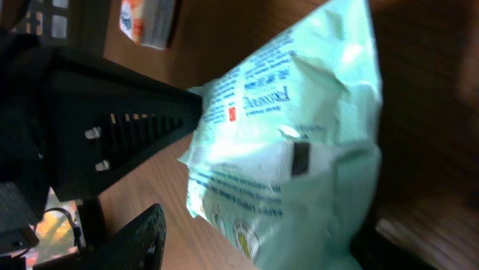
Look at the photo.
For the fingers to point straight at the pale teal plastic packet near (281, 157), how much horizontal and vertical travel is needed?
That's 0.015 m to the right and 0.031 m up.
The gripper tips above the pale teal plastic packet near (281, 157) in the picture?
No.
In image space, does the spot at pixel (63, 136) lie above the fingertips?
Yes.
